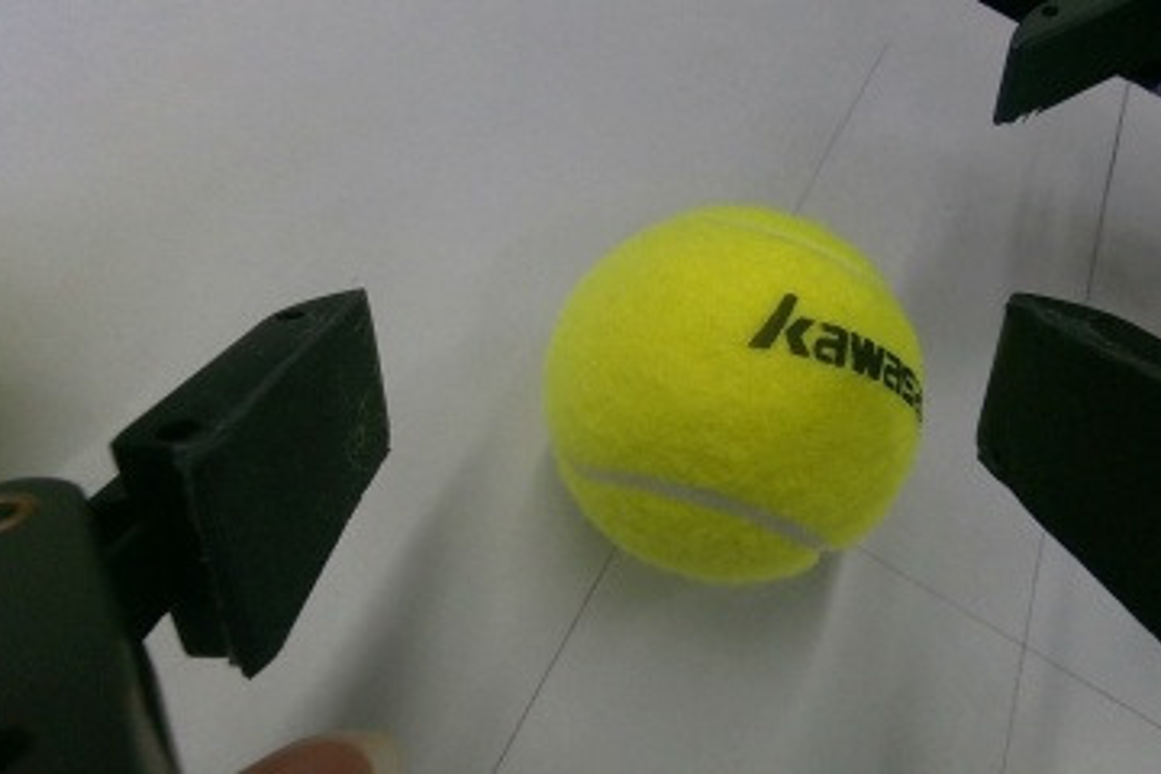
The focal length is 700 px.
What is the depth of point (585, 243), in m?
0.180
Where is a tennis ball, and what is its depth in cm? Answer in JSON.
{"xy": [736, 362], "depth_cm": 9.7}
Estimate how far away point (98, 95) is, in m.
0.162
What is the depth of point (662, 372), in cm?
9.9
